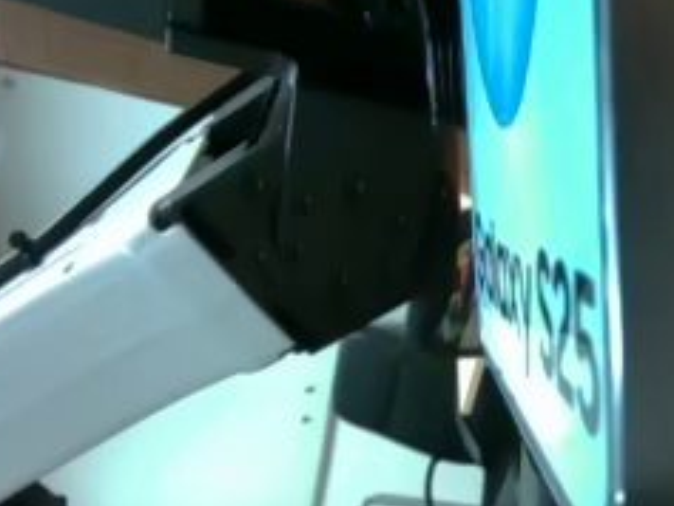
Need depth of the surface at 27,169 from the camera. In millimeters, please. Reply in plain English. Relative to the camera, the surface at 27,169 sits at a depth of 3616 mm.
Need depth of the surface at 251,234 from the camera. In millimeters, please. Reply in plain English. Relative to the camera, the surface at 251,234 sits at a depth of 245 mm.
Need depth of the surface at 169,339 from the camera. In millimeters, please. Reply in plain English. Relative to the camera, the surface at 169,339 sits at a depth of 271 mm.
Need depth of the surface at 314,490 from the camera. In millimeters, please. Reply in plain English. Relative to the camera, the surface at 314,490 sits at a depth of 3712 mm.
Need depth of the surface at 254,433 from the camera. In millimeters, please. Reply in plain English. Relative to the camera, the surface at 254,433 sits at a depth of 3673 mm.
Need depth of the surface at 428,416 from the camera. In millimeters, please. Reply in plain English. Relative to the camera, the surface at 428,416 sits at a depth of 2616 mm.
